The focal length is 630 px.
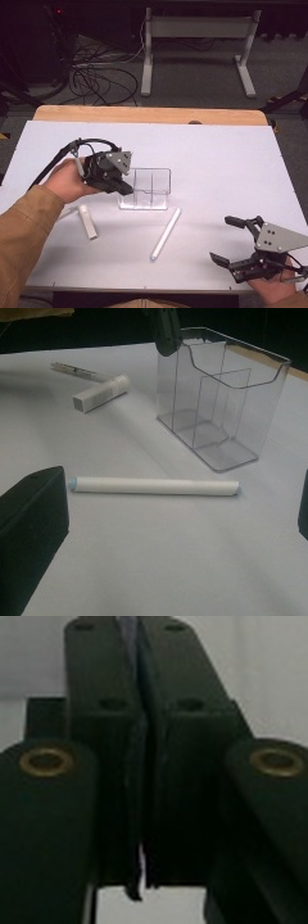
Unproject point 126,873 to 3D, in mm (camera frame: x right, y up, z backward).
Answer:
(-4, -14, -88)

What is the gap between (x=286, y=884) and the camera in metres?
0.066

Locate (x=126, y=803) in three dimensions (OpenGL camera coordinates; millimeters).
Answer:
(-4, -4, -86)

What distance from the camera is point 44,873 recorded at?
6.2 cm

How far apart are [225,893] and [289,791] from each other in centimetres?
1.8

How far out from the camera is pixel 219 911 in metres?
0.088

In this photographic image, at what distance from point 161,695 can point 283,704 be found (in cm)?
11.8

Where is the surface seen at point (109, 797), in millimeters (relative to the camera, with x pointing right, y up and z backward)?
(-6, -4, -85)

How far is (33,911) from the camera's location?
0.189ft

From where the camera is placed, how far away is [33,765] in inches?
3.08

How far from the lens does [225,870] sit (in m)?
0.085

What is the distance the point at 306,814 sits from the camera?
0.073 m

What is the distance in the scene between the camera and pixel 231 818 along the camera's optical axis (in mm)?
80

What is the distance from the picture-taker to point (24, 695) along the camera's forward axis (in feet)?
0.630
